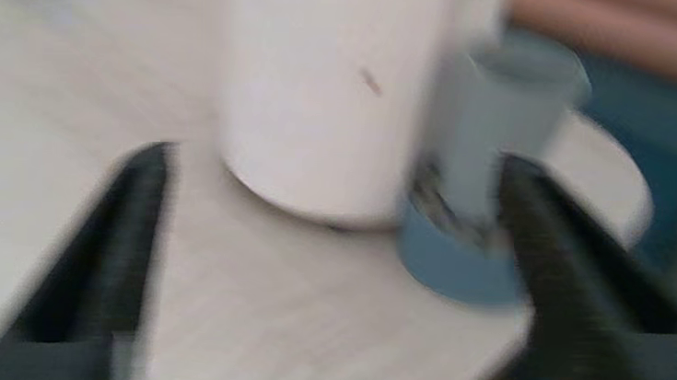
1. Which is the closer of the two, point [149, 77] or point [40, 153]?
Point [40, 153], by the look of it.
2. Which of the two, point [135, 19] or point [275, 369], is further from the camera?
The farther one is point [135, 19].
3. Which is further off, point [210, 145] or point [215, 360]?
Point [210, 145] is further away.
4. What's the 3D distance point [210, 145] to point [135, 19]? In cm, please.
Estimated: 32.8 cm.
